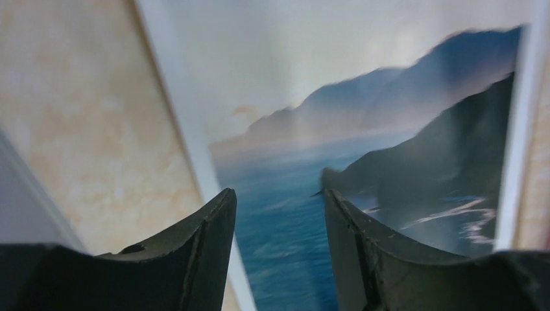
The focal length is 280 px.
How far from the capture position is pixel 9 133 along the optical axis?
0.718 ft

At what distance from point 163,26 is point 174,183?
12.7cm

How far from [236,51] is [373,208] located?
190 millimetres

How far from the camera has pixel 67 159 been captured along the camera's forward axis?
23.0 cm

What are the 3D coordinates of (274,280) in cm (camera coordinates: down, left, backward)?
(13.3, 0.6, -29.6)

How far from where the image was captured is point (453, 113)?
0.795 feet

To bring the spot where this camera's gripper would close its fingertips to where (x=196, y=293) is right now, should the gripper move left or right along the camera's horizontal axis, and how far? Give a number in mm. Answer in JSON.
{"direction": "left", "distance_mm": 22}

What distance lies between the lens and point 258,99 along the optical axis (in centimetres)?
22.4

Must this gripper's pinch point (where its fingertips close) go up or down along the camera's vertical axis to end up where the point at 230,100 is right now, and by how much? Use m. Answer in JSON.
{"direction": "up", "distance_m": 0.063}

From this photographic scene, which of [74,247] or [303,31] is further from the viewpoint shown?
[74,247]

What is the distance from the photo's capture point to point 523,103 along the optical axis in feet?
0.804

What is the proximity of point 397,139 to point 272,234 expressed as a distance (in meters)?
0.147

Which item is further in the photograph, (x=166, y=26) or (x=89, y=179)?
(x=89, y=179)

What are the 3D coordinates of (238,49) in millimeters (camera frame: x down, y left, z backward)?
(-79, 31, -209)

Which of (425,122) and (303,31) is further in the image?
(425,122)

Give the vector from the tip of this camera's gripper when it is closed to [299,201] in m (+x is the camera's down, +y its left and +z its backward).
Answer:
(0.024, -0.018, -0.113)

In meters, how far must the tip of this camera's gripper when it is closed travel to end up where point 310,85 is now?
0.108

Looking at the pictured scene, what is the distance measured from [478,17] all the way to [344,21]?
10.6 cm

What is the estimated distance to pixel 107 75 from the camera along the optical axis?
0.684 ft

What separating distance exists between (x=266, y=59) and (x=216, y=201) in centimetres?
13.3

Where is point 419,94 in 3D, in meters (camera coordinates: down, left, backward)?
(-0.051, -0.117, -0.233)

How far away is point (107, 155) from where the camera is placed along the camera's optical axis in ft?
0.760

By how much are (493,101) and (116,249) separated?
14.60 inches

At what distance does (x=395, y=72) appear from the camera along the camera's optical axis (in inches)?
8.86

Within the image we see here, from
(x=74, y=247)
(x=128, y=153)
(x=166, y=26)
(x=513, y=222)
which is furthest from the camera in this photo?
(x=513, y=222)

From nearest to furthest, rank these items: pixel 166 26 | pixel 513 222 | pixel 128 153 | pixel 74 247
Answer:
1. pixel 166 26
2. pixel 128 153
3. pixel 74 247
4. pixel 513 222

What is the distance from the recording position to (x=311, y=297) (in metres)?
0.310
